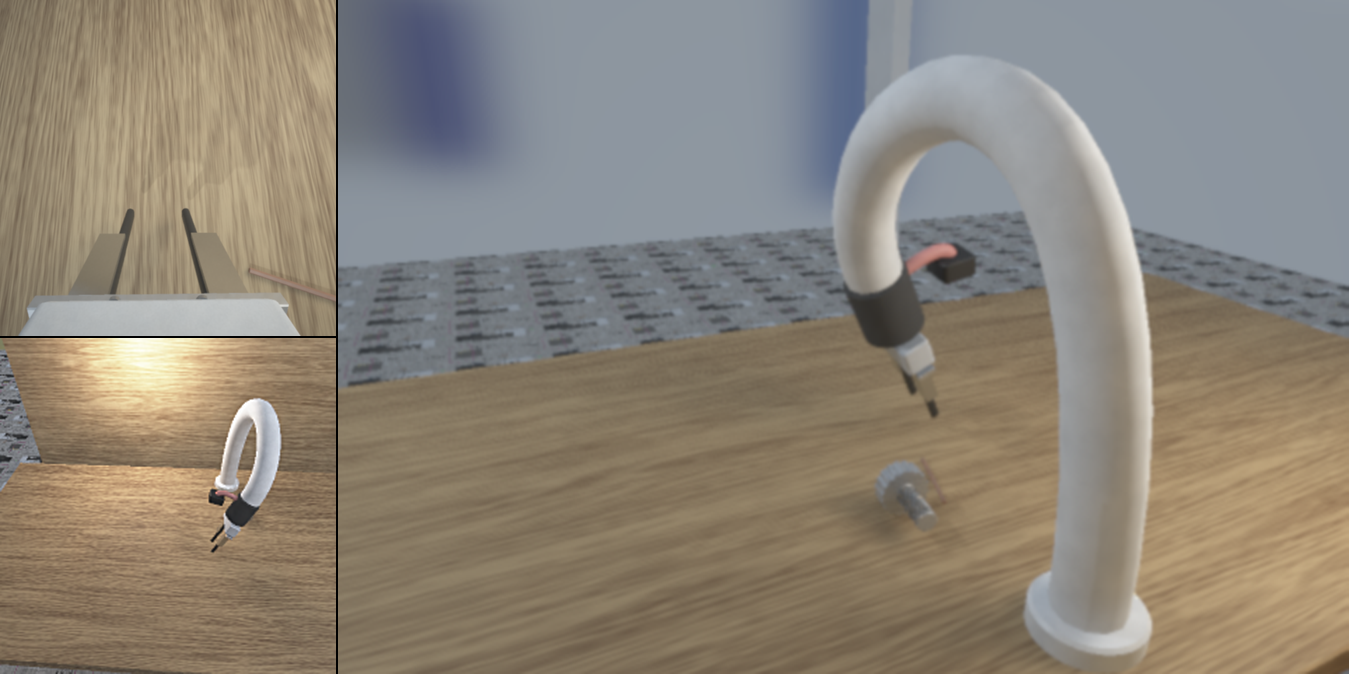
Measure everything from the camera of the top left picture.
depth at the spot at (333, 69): 20 cm
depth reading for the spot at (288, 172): 18 cm
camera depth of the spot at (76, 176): 20 cm
